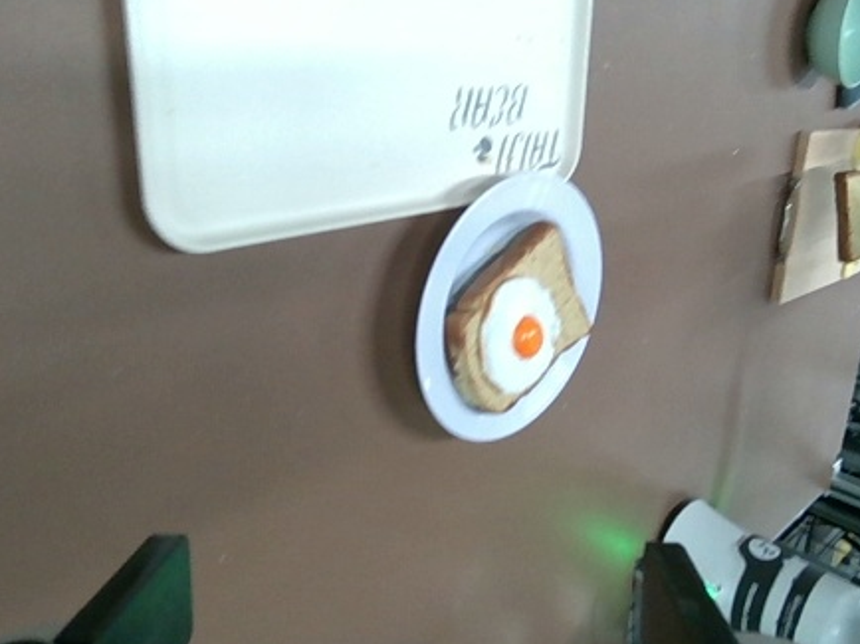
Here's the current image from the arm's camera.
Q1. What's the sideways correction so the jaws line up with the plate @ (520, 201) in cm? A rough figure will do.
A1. 5 right

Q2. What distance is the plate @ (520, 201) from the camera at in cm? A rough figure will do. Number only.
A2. 59

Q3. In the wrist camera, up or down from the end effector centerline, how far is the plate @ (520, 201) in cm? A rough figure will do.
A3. 10 up

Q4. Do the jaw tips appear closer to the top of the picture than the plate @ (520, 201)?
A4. no

